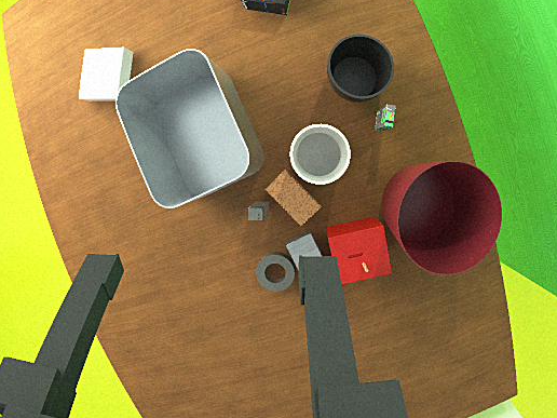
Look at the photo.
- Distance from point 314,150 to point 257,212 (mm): 130
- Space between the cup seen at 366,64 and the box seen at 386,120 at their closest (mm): 16
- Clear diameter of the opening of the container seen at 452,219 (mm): 133
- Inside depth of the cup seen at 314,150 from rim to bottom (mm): 106
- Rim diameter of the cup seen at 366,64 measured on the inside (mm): 81
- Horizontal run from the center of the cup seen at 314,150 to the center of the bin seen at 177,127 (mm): 172
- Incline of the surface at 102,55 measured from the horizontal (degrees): 0
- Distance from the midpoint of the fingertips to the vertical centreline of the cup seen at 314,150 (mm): 68
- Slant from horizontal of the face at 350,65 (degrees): 0
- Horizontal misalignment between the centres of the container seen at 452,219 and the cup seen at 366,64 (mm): 213
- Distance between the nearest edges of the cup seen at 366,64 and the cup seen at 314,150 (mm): 48
